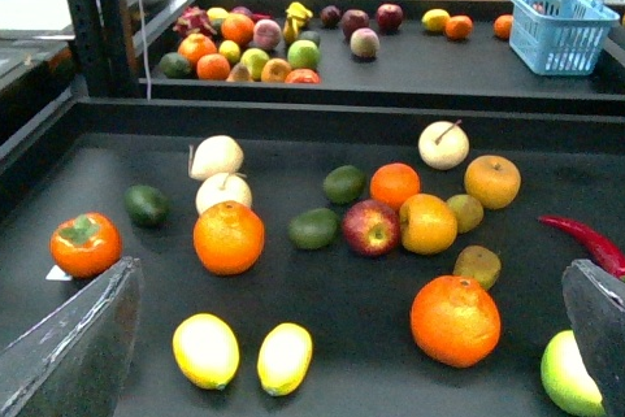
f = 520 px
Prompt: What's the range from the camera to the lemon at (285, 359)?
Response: Depth: 551 millimeters.

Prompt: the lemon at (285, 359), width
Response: That'd be about 60 millimeters.

